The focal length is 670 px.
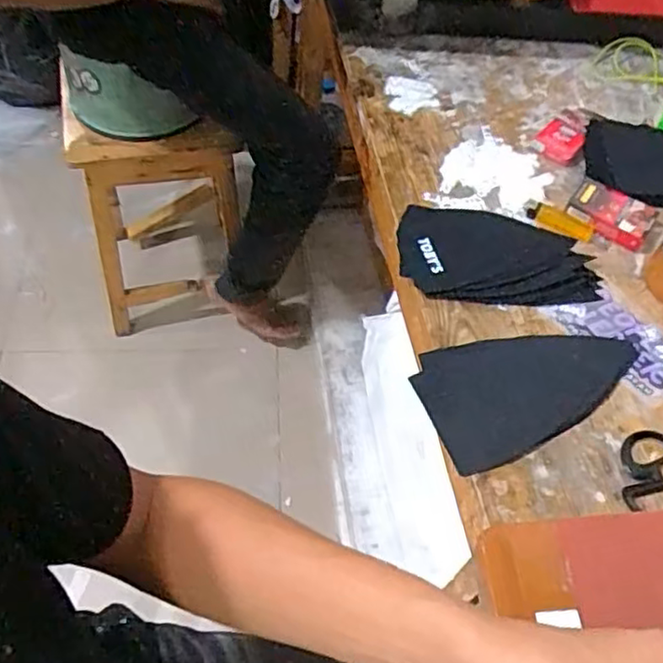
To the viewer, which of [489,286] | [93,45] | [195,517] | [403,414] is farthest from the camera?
[403,414]

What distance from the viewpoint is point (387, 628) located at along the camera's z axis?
0.350 metres

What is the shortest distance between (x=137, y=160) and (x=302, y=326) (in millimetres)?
505

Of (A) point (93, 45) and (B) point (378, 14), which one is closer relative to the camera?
(B) point (378, 14)

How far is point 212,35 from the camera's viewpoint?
106.7 centimetres

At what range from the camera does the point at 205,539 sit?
1.314ft

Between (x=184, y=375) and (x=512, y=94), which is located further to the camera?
(x=184, y=375)

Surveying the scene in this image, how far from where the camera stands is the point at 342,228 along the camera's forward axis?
1.641 m

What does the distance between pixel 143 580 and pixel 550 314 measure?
18.24 inches

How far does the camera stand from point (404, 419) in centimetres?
124.6

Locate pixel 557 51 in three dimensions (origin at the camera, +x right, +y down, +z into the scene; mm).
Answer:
(325, -403, 942)

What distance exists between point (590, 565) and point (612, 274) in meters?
0.396

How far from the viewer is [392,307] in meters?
1.361

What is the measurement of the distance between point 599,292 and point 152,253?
1.233 meters

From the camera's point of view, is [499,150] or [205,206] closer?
[499,150]

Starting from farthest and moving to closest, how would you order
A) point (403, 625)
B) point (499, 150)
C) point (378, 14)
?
1. point (378, 14)
2. point (499, 150)
3. point (403, 625)

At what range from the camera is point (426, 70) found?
89.5cm

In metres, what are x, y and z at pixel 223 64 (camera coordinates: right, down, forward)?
(-0.177, -0.438, 1.077)

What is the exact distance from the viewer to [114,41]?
3.400 feet

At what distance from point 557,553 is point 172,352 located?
3.893 ft

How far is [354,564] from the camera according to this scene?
1.216ft

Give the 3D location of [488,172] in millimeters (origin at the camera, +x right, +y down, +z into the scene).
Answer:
(189, -192, 793)

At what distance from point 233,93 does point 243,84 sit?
2.4 centimetres
